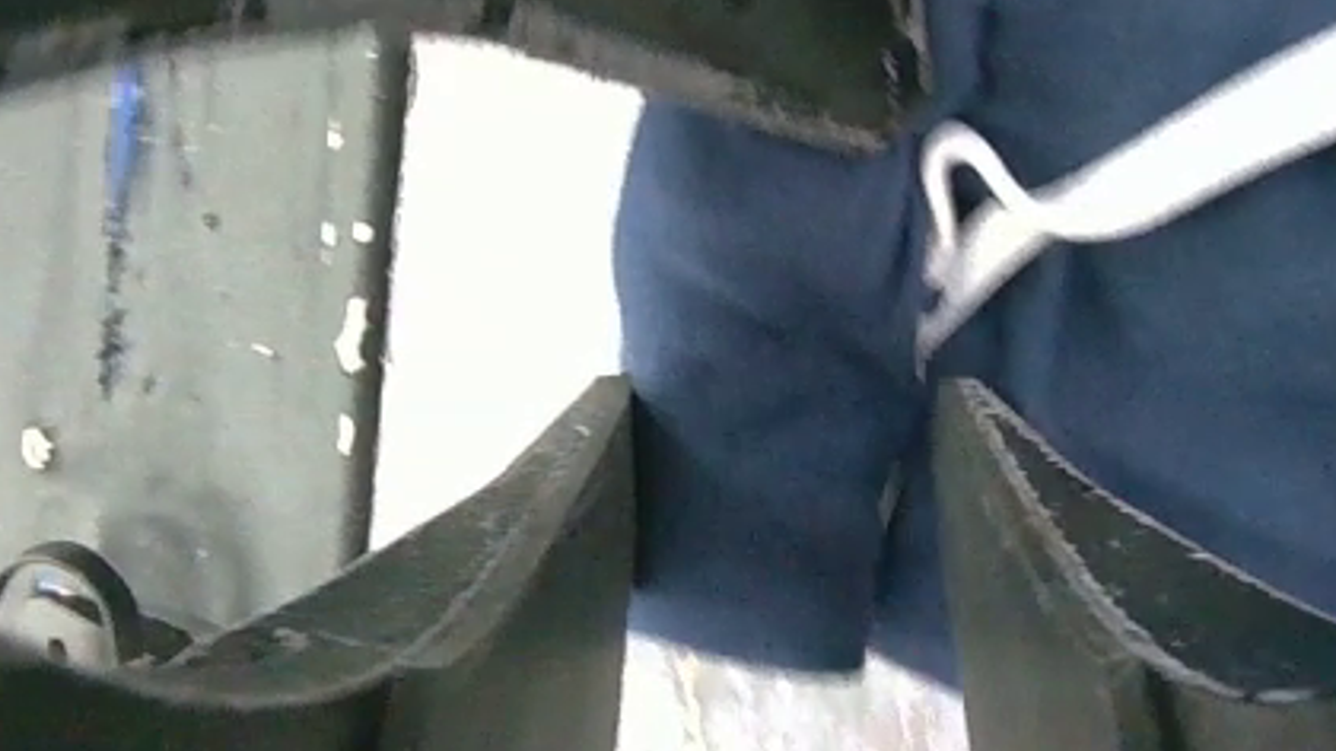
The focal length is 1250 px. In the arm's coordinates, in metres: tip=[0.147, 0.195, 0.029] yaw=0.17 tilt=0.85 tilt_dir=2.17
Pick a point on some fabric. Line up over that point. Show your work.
Fabric: at (1324, 377)
Spot straight below the gripper: (789, 424)
Error right in the picture ≈ 0.058 m
Error up in the picture ≈ 0.008 m
Picture right, in the arm's axes = (cos(yaw), sin(yaw)) = (cos(0.17), sin(0.17)) = (0.986, 0.169)
Picture up, in the arm's axes = (-sin(yaw), cos(yaw)) = (-0.169, 0.986)
Move = error right × picture right + error up × picture up = 0.058 × (0.986, 0.169) + 0.008 × (-0.169, 0.986) = (0.056, 0.018) m
Goal = tip + move = (0.147, 0.195) + (0.056, 0.018) = (0.203, 0.213) m
Length of the move = √(0.056² + 0.018²) = 0.059 m
Already lined up (within 0.02 m)? 0.059 ≥ 0.02, so no
